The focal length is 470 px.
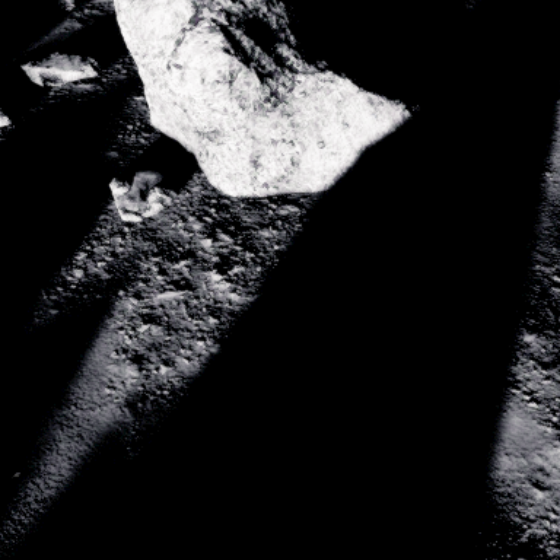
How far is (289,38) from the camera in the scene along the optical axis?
3.28 meters

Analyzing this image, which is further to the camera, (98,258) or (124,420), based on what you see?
(98,258)

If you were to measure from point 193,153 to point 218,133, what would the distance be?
1.93 feet

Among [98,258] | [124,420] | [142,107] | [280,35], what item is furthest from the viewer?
[142,107]

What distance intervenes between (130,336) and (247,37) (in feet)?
6.97

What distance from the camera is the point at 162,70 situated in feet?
10.3

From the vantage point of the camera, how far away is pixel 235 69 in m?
3.05

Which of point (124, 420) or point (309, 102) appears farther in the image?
point (309, 102)

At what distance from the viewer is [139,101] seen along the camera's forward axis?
4.42 m

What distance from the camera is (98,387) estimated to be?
3.15 m

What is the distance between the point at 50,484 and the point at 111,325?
3.01 ft

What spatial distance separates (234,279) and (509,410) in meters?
1.93

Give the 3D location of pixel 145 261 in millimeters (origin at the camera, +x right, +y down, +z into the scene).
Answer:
(-934, -162, 3534)

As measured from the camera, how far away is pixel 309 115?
11.0 feet

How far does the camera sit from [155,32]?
9.84 ft

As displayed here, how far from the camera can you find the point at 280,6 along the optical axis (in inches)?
126

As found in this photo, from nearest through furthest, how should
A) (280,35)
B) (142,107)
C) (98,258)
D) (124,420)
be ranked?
(124,420), (280,35), (98,258), (142,107)

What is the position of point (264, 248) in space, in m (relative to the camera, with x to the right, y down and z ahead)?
(-0.09, -0.25, 3.42)

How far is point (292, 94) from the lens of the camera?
3312 mm

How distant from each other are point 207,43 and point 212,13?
21 centimetres

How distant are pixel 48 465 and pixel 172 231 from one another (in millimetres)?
1604

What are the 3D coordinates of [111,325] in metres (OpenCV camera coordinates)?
(-1.07, 0.27, 3.33)

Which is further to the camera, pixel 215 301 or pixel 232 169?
pixel 232 169
